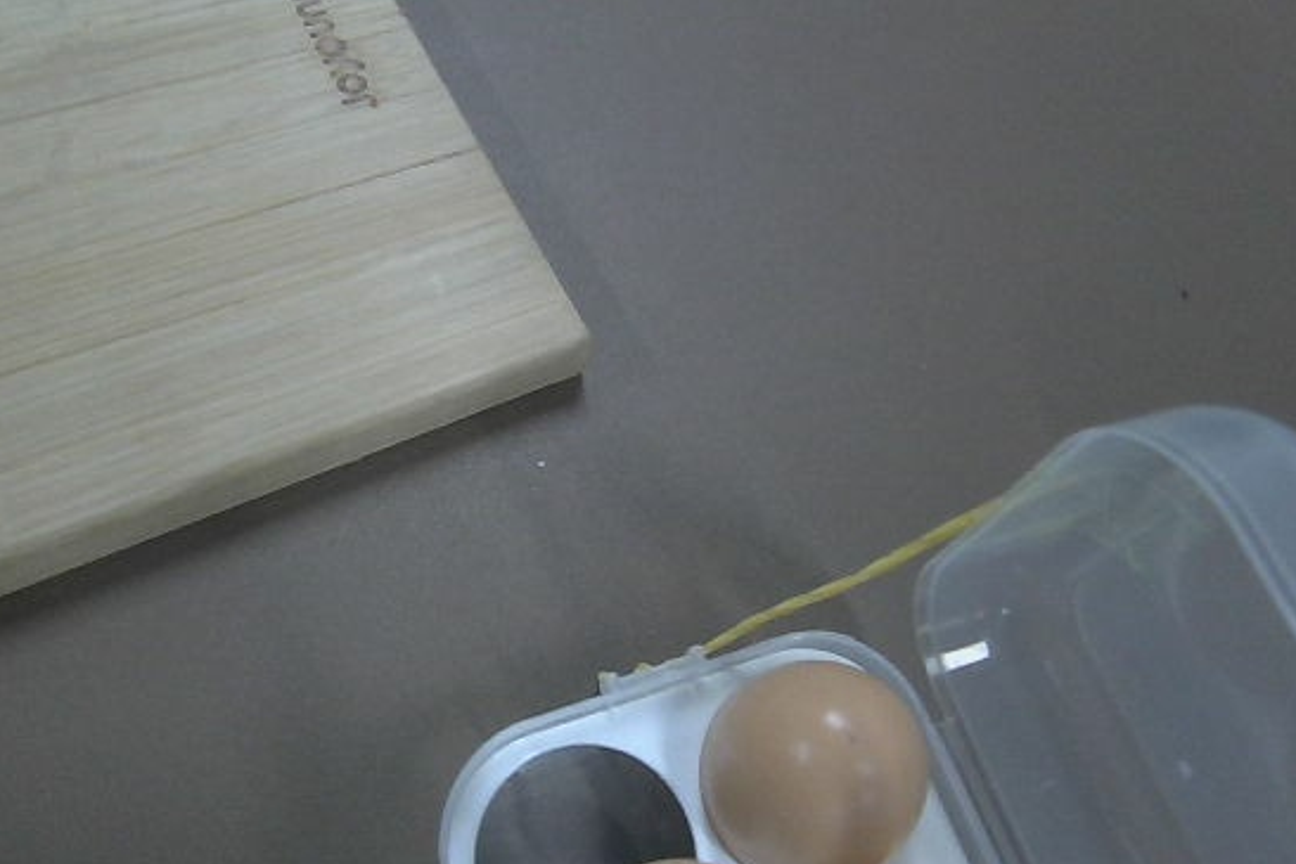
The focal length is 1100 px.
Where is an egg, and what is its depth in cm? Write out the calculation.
Pixel: (816, 753)
Endpoints: (732, 854), (894, 692)
Size in pixels = √((894 - 732)² + (854 - 692)²) = 229 px
Physical size ≈ 4.3 cm
Depth = focal length × physical size / size in pixels = 1100 × 4.3 / 229 = 20.7 cm
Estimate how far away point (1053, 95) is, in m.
0.371
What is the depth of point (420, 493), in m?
0.265
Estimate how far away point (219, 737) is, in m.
0.233
